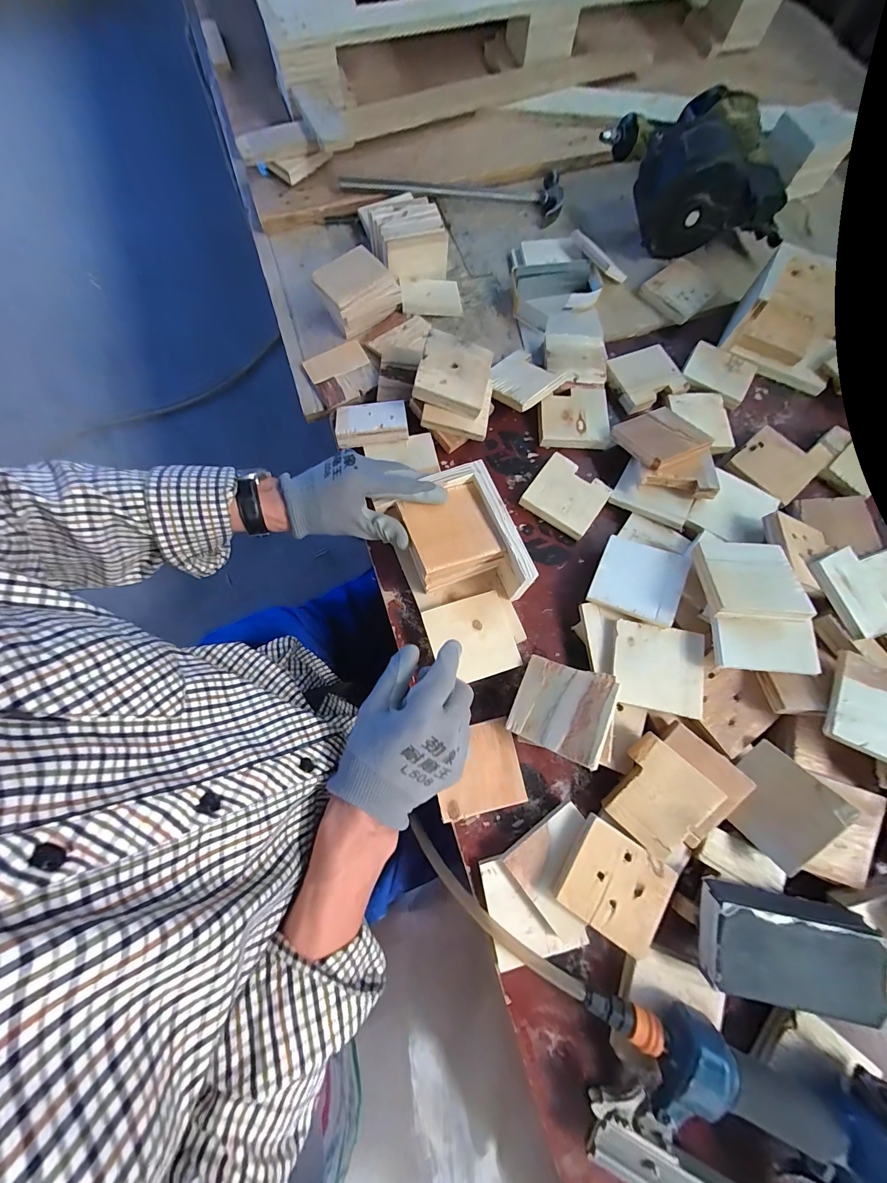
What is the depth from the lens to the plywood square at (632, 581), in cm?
43.8
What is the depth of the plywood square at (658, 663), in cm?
41.2
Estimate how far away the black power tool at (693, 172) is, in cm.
58.5
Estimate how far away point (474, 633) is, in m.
0.422
